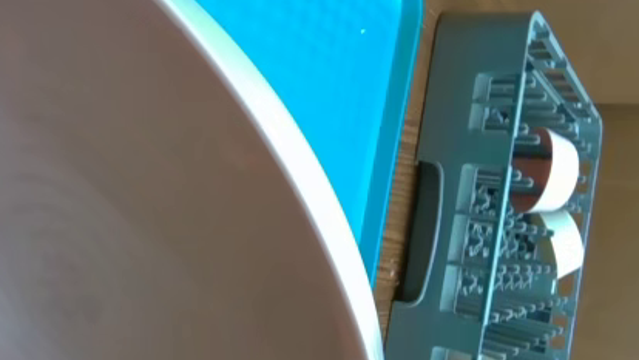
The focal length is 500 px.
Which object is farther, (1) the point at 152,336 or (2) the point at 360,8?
(2) the point at 360,8

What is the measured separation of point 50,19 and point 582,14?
798mm

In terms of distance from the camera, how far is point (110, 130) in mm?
108

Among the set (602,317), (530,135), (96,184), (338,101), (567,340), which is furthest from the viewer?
(602,317)

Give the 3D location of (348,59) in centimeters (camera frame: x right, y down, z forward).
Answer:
(2.5, -9.9, 41.9)

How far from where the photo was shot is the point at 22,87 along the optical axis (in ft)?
0.370

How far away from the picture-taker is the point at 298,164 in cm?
7.6

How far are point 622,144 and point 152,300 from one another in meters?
1.210

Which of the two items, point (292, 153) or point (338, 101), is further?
point (338, 101)

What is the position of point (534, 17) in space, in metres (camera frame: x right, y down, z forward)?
(0.217, -0.163, 0.489)

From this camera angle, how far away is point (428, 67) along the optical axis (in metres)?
0.536

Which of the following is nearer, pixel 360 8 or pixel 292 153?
pixel 292 153

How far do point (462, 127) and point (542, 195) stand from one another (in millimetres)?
171

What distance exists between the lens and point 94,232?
121 mm

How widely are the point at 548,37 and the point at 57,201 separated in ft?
1.769

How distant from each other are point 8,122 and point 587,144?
925 mm

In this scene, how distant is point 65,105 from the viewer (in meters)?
0.111

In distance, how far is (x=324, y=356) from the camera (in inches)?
3.81

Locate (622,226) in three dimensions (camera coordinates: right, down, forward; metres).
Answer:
(0.672, 0.101, 1.033)

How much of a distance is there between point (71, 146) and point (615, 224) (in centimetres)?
117.5

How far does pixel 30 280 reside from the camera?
132mm

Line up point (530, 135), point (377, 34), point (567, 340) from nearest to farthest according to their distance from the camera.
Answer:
1. point (377, 34)
2. point (530, 135)
3. point (567, 340)

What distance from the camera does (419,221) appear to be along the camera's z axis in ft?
1.746
